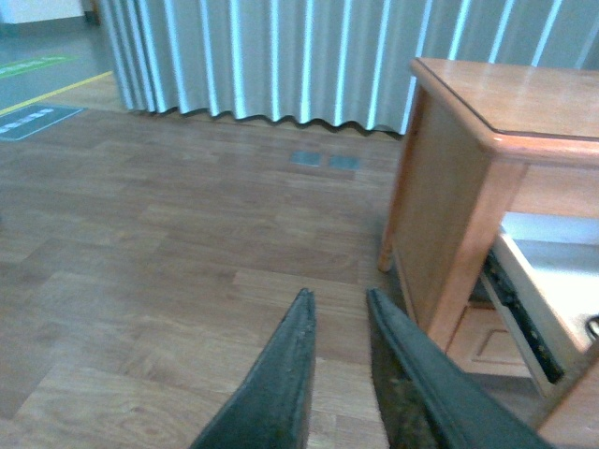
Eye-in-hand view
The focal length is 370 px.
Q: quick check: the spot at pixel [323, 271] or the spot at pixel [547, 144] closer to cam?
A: The spot at pixel [547, 144].
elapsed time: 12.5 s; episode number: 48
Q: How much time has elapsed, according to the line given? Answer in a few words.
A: 12.5 s
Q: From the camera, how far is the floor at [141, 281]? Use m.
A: 0.93 metres.
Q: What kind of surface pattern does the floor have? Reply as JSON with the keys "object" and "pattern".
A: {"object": "floor", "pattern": "wood-grain planks"}
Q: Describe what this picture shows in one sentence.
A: Two dark gripper fingers reach over a wood-plank floor, with a brown wooden desk or cabinet on the right and a pale pleated curtain or panel in the background.
